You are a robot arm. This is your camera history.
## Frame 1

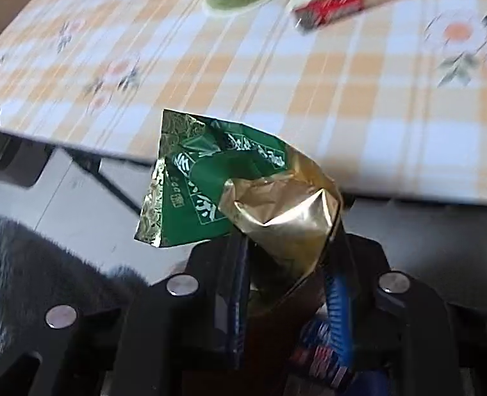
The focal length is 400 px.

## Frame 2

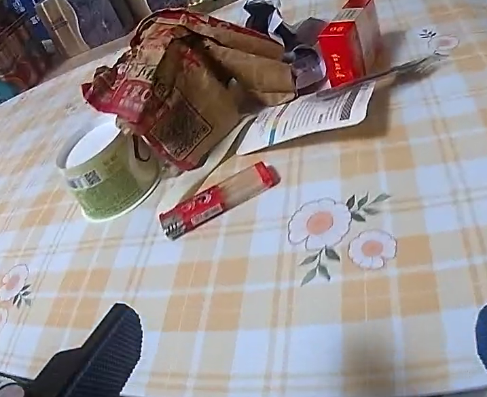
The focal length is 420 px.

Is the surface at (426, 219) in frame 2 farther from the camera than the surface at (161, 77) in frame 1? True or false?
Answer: false
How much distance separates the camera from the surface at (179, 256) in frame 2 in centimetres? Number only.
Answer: 27.4
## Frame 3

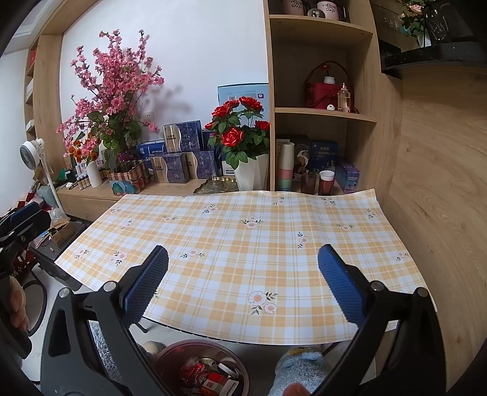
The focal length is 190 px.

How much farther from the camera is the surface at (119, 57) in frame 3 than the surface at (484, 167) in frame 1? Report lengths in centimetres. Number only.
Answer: 57.1
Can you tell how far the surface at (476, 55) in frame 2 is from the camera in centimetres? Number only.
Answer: 31.5
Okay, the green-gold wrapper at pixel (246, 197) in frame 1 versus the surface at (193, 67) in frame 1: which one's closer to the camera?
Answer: green-gold wrapper at pixel (246, 197) in frame 1
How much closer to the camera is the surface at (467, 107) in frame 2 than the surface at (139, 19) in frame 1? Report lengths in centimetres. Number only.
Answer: 8.5
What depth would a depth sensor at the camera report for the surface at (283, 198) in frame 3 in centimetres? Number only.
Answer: 74.6
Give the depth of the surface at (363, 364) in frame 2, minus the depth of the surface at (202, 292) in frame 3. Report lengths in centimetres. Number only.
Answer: -20.9
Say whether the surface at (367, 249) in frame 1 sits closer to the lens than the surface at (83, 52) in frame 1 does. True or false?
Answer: true
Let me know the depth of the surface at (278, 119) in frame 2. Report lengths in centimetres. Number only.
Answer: 32.2
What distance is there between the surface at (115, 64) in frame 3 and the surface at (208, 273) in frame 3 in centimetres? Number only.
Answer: 124.8
